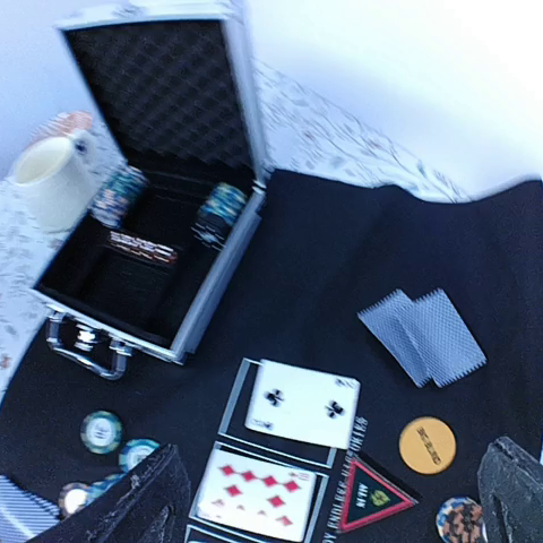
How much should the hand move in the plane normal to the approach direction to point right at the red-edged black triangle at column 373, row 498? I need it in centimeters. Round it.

right by 4; down by 19

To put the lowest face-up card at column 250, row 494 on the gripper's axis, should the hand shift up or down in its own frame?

down

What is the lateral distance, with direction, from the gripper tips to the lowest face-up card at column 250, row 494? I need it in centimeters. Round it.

left by 6

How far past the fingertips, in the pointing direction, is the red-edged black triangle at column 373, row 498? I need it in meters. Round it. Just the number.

0.10

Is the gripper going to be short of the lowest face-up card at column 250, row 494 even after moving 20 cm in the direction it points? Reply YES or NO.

NO

